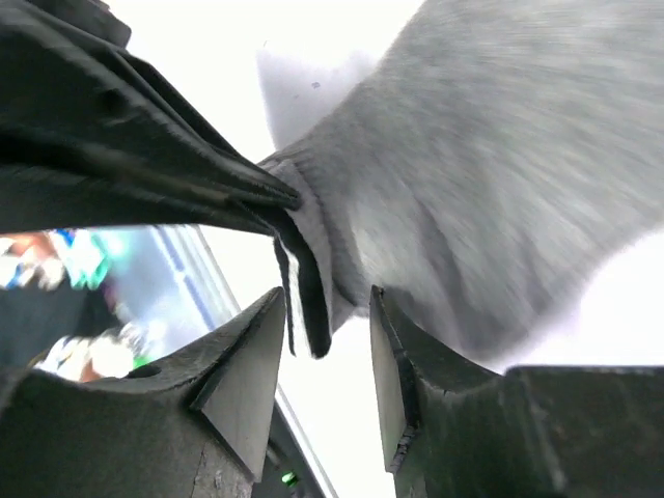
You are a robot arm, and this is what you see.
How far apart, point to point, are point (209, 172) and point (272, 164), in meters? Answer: 0.059 m
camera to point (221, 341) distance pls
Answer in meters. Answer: Roughly 0.095 m.
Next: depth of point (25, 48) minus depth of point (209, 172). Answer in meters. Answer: Approximately -0.051 m.
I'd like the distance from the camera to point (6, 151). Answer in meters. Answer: Around 0.087 m.
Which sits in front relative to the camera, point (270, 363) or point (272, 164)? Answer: The closer one is point (270, 363).
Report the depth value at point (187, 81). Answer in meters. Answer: 0.219 m.
